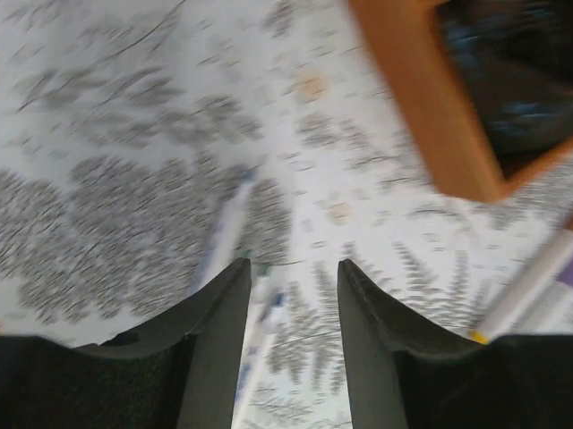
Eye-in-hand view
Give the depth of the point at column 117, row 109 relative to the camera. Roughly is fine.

I'd say 18cm.

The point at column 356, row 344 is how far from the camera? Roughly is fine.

9cm.

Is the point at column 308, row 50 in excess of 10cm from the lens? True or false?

True

